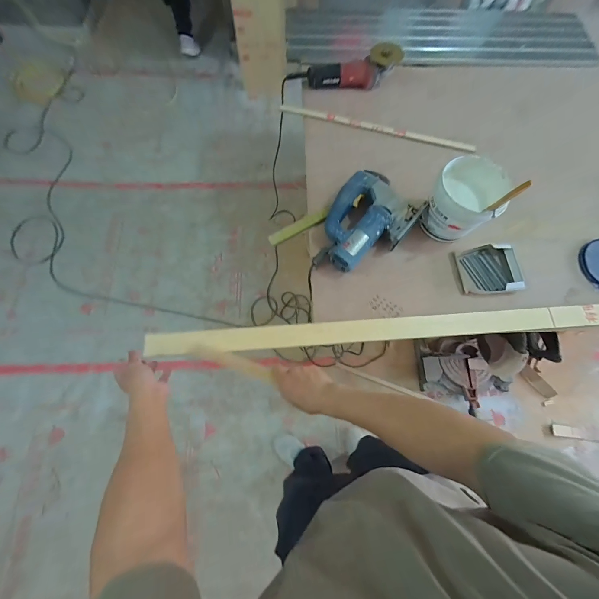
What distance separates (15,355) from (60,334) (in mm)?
197

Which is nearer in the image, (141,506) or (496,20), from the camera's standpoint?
(141,506)

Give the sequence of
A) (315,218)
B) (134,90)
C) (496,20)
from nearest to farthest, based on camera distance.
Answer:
(315,218), (496,20), (134,90)

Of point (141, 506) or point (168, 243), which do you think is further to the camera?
point (168, 243)

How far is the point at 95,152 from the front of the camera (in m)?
1.771

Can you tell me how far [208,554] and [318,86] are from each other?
1.732 meters

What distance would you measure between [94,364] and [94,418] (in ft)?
0.815

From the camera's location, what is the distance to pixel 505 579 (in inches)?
7.05

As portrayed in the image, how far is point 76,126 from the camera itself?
1783 millimetres

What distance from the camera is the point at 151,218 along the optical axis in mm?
1550

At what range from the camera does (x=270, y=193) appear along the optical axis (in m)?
1.507

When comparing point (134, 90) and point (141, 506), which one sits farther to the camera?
point (134, 90)

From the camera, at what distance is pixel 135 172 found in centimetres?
177.8

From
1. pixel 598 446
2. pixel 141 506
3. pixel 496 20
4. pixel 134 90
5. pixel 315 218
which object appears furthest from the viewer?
pixel 134 90

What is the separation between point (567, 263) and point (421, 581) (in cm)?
85.3

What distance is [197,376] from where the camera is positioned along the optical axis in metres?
1.276

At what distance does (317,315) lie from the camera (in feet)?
2.163

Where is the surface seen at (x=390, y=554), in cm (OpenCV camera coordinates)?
(8.6, 24.0, 25.6)

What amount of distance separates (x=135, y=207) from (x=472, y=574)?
1.890 meters

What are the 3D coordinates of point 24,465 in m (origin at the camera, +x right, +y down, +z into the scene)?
(-1.218, 0.732, 1.205)

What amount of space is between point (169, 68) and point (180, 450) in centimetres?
260.7

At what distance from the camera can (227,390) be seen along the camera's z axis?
4.240 ft

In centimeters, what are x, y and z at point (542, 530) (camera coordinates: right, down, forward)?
(19.8, 18.8, 22.1)
